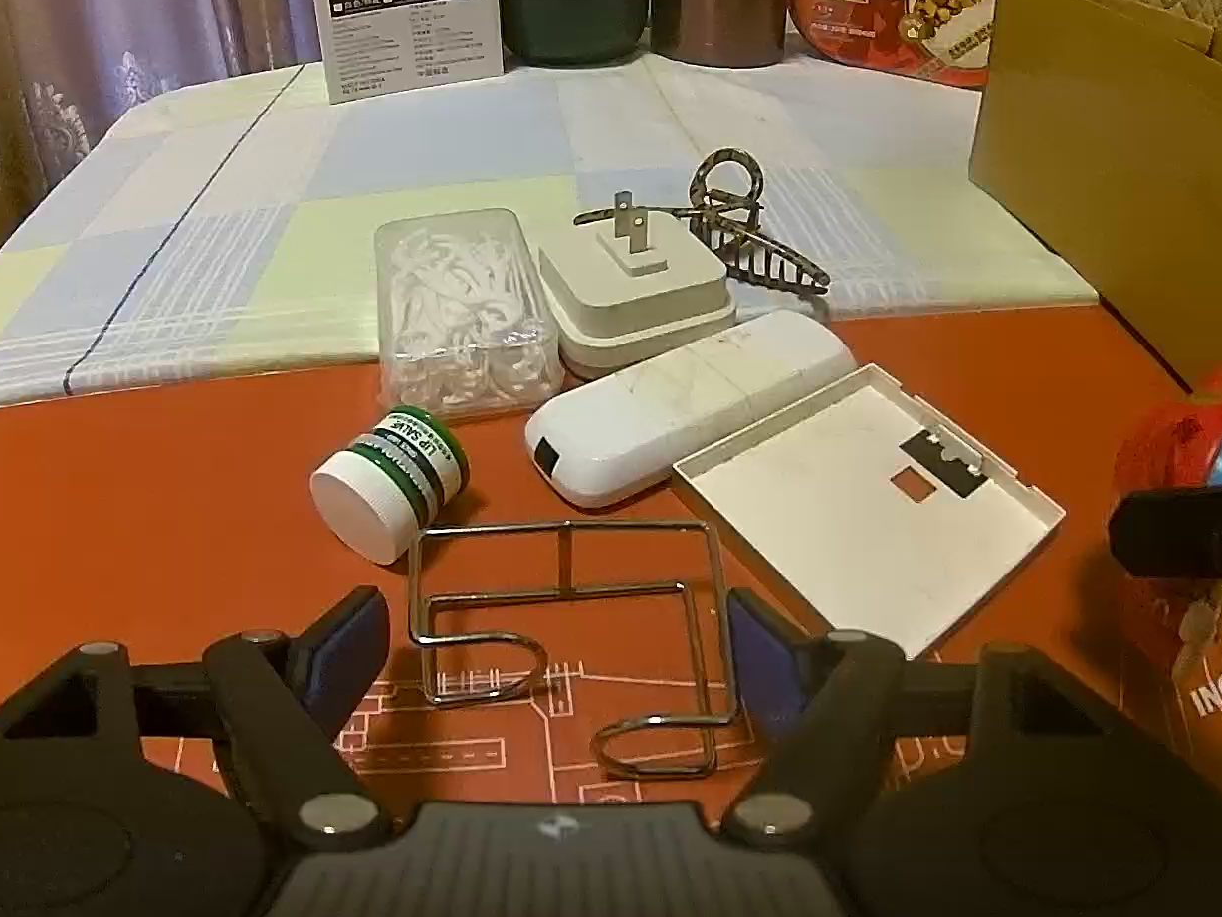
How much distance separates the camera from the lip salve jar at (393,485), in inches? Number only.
7

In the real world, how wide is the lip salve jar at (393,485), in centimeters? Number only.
3

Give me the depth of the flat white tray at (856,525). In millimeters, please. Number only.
194

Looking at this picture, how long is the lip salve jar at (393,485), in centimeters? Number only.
4

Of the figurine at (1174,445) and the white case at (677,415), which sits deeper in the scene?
white case

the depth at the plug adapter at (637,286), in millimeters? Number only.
242

